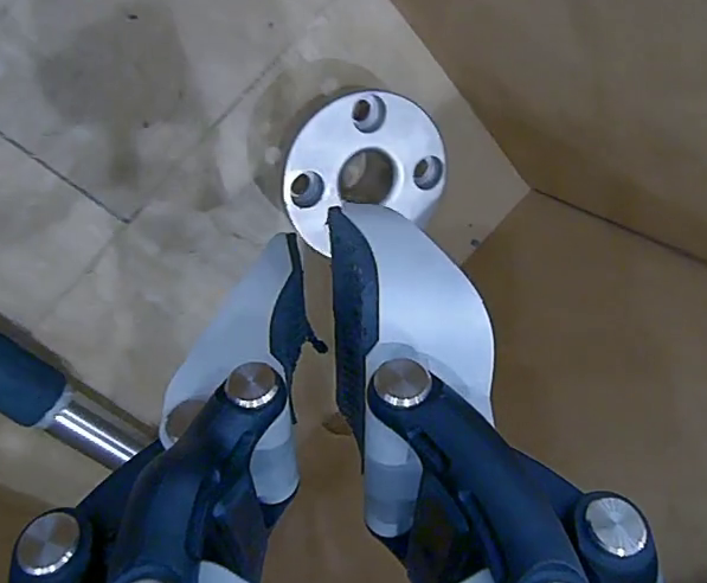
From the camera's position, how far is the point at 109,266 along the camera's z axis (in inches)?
7.36

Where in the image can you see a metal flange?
[366,173]

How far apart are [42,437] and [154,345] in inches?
1.91

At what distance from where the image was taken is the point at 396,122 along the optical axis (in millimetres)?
184

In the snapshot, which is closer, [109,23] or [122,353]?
[109,23]

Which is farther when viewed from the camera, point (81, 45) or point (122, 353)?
point (122, 353)

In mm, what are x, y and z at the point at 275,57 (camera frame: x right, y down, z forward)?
(-28, -74, 177)

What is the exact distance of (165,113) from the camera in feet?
0.57

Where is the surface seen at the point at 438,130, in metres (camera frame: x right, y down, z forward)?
(0.029, -0.061, 0.214)

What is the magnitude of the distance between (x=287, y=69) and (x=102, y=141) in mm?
60

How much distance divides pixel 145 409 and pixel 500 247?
0.490ft

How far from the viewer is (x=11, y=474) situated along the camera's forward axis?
0.681 ft

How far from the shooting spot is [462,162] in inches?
8.76

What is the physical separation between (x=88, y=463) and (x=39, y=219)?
93 mm

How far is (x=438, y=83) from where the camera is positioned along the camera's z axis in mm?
203

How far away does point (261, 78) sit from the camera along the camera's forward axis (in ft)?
0.58

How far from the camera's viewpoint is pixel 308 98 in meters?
0.19
